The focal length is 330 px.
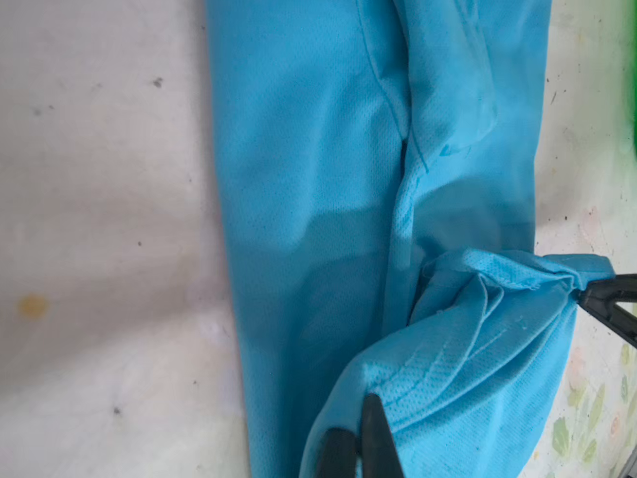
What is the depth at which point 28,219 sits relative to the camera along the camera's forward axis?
0.323 ft

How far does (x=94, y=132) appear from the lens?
0.10 meters

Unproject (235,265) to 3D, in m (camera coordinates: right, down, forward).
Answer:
(-0.028, 0.008, 0.119)

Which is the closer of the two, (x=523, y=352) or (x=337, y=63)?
(x=337, y=63)

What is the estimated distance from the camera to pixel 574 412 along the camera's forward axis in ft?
0.98

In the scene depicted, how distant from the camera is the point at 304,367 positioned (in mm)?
134

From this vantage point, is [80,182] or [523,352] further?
[523,352]

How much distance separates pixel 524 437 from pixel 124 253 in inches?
7.91

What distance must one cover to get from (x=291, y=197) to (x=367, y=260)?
0.135 ft

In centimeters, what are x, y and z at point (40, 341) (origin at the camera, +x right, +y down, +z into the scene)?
(-7.6, 2.7, 10.3)

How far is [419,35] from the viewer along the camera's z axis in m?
0.11

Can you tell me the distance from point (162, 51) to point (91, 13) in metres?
0.02

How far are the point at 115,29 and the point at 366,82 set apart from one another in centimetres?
8.0

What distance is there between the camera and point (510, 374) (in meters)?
0.14

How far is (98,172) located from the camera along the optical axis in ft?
0.34

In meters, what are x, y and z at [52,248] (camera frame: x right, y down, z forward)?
(-0.073, 0.002, 0.101)

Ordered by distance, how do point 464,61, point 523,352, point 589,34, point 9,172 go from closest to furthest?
1. point 9,172
2. point 464,61
3. point 523,352
4. point 589,34

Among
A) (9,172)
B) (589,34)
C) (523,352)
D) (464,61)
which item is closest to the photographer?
(9,172)

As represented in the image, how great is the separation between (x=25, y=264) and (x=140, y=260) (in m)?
0.03

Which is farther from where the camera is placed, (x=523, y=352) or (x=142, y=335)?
(x=523, y=352)

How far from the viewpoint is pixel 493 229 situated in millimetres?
181

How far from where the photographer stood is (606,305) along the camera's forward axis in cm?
16.2

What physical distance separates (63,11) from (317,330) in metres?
0.12
